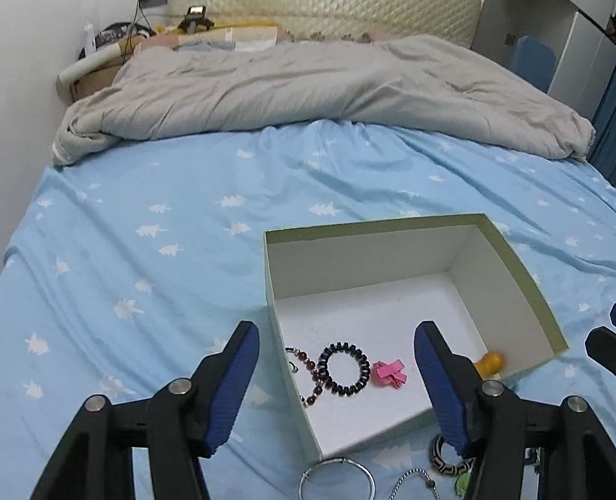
pixel (357, 244) observed depth (cm): 28.8
pixel (73, 303) camera depth (cm): 29.4
pixel (191, 393) camera depth (cm): 7.4
pixel (494, 477) or pixel (236, 193) farther away: pixel (236, 193)
